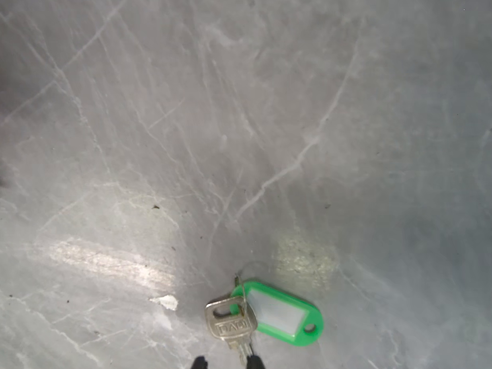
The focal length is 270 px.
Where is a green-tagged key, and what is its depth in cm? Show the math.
Position in the image: (290, 319)
Opposite edges: (230, 294), (321, 332)
Size in pixels = √((321 - 230)² + (332 - 294)²) = 99 px
Actual size ≈ 4.9 cm
Distance from the camera = focal length × actual size / size in pixels = 270 × 4.9 / 99 = 13.4 cm
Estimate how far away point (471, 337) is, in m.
0.137
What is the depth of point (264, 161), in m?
0.121
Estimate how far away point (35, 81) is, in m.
0.114
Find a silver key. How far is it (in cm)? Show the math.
Position in the image: (232, 328)
Opposite edges: (222, 339), (251, 309)
Size in pixels = √((251 - 222)² + (339 - 309)²) = 42 px
Actual size ≈ 2.1 cm
Distance from the camera = focal length × actual size / size in pixels = 270 × 2.1 / 42 = 13.5 cm
